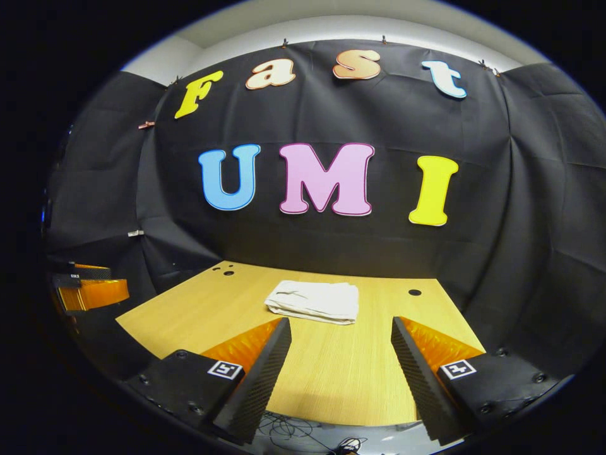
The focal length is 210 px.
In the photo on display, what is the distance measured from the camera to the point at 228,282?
2.777 feet

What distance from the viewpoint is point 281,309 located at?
620mm

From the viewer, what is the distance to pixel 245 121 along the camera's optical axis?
77.8 cm

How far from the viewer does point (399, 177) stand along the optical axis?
27.06 inches

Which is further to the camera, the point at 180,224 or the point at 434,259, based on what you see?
the point at 180,224

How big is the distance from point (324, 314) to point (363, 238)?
38.0 cm

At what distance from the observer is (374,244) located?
0.780 meters

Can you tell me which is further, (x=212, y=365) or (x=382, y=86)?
(x=382, y=86)

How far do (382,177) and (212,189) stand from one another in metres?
0.751

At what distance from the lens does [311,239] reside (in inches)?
33.47

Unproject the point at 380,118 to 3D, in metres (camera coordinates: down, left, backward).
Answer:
(-0.495, -0.284, -0.649)

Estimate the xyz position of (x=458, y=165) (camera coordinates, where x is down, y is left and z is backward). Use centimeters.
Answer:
(-29.7, -60.7, -59.8)

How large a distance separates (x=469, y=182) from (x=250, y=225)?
0.976 metres

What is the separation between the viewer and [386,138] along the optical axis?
66.5 centimetres

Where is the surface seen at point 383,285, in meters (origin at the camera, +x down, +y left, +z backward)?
(0.279, -0.328, -0.761)

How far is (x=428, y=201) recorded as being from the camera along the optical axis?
667 millimetres

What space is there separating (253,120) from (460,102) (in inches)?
36.60

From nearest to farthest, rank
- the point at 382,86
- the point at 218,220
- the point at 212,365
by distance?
the point at 212,365 < the point at 382,86 < the point at 218,220

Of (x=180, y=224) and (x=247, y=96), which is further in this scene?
(x=180, y=224)

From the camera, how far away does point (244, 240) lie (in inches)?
37.72

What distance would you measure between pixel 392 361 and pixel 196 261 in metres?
1.121

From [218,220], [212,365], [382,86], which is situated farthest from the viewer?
[218,220]

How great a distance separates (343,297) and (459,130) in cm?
90.2
